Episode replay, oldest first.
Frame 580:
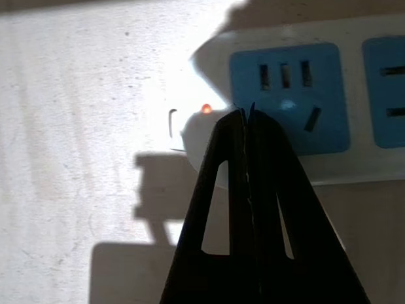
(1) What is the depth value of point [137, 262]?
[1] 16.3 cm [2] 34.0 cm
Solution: 1
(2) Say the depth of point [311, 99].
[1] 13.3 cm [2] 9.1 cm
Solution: 1
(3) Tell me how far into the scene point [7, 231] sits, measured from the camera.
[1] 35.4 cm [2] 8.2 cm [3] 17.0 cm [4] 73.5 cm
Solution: 3
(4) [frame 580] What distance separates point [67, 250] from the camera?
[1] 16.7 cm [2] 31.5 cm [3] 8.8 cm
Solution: 1
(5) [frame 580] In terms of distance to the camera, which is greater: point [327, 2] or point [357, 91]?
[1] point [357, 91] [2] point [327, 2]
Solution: 2
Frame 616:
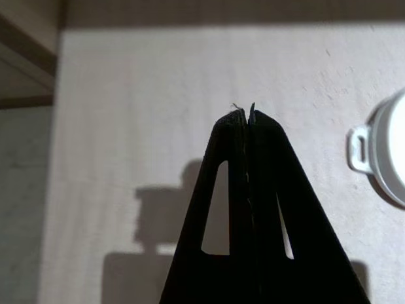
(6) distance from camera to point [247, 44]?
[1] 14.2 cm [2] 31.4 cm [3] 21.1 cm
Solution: 3
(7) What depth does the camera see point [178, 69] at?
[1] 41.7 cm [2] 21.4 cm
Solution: 2
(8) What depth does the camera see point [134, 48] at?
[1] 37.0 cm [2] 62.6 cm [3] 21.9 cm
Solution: 3
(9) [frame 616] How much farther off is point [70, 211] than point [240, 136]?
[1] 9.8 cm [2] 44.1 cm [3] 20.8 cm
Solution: 1
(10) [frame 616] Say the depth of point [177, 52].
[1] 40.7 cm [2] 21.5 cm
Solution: 2
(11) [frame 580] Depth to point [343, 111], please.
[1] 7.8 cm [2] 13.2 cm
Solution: 2
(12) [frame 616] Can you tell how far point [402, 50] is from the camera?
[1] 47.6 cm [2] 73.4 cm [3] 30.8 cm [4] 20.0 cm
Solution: 4
